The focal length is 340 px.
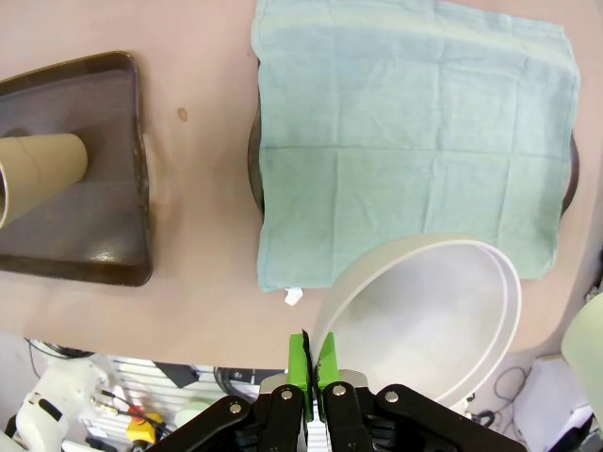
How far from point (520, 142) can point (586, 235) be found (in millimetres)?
223

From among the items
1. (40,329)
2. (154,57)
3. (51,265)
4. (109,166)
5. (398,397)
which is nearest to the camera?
(398,397)

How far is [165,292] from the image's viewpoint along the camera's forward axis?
43.3 cm

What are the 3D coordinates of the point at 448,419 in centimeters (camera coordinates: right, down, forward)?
(4.3, 5.5, 8.2)

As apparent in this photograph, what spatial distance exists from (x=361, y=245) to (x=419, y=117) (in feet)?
0.53

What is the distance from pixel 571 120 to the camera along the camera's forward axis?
32.4 centimetres

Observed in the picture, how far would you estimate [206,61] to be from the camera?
0.33 meters

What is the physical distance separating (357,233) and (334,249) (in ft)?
0.11

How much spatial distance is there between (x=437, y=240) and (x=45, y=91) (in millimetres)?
473

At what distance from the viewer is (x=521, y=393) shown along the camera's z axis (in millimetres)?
1721

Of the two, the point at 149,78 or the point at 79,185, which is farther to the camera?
the point at 79,185

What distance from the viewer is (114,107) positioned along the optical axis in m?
0.34

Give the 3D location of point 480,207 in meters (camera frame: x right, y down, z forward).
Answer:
(0.223, -0.030, 0.383)

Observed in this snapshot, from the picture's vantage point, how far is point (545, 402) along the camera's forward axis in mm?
1472

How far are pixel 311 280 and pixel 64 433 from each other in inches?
24.98

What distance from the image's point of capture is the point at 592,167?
368 mm

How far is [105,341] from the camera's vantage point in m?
0.47

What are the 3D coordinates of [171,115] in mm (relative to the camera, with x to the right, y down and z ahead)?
(-146, -131, 354)

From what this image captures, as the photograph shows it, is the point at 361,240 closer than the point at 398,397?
No

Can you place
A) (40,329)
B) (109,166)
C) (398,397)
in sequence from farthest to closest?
(40,329) → (109,166) → (398,397)

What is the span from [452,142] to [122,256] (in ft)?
1.43

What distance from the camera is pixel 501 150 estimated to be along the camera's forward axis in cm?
35.7

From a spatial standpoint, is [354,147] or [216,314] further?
[216,314]
